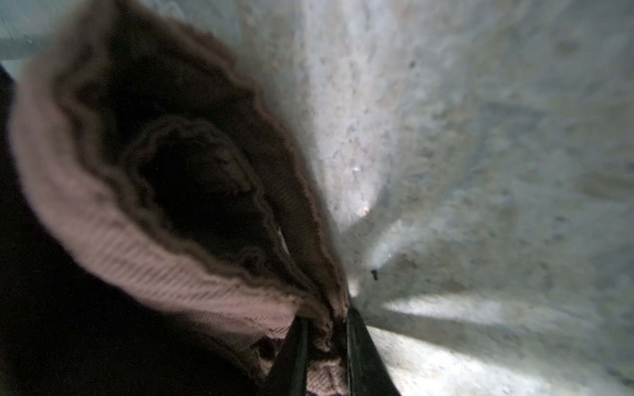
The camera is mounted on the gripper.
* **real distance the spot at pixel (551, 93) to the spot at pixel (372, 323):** 87 mm.
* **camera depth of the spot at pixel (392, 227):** 61 mm.
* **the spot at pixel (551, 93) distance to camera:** 33 mm.
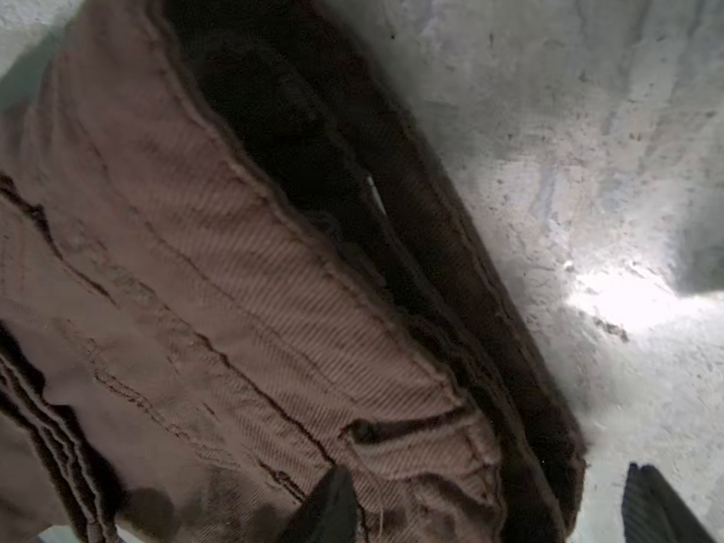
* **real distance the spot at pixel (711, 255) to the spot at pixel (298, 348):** 94 mm.
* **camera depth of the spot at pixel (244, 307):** 124 mm.
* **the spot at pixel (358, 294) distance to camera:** 109 mm.
